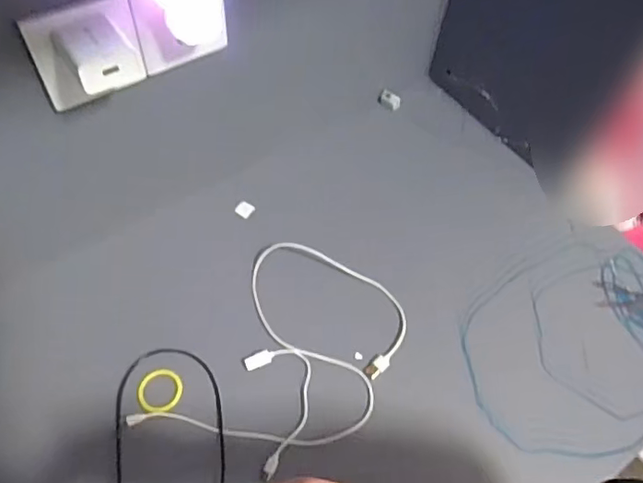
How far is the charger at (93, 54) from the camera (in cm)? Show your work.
Edges: (75, 20), (122, 87)
Real span ~ 6.4 cm
Apparent span = sqrt((122 - 75)**2 + (87 - 20)**2) = 82 px
Focal length ~ 540 px
Distance from the camera = focal length * real span / apparent span = 540 * 6.4 / 82 = 42.1 cm
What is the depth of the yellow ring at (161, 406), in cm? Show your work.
Edges: (136, 390), (183, 390)
Real span ~ 4.7 cm
Apparent span = 183 - 136 = 47 px
Distance from the camera = focal length * real span / apparent span = 540 * 4.7 / 47 = 54.0 cm
